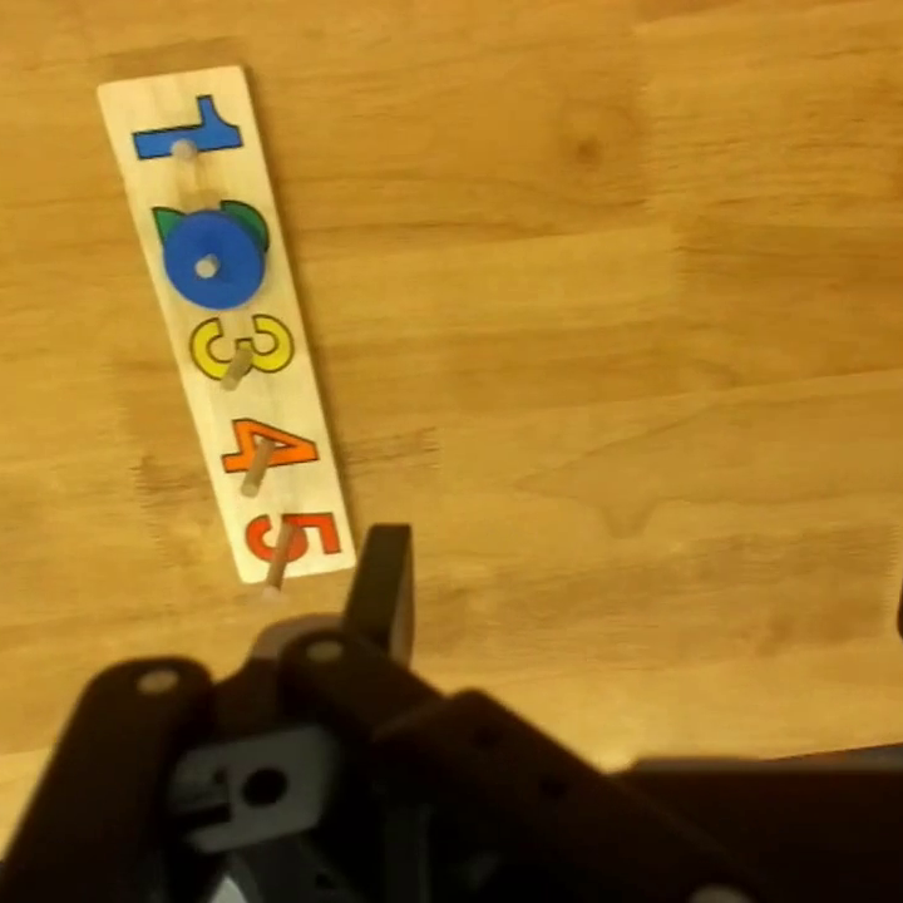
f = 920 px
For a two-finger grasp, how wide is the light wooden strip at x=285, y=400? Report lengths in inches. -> 2.2 in.
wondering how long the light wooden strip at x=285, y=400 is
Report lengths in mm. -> 218 mm.
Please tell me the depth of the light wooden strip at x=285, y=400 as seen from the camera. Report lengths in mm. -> 392 mm.
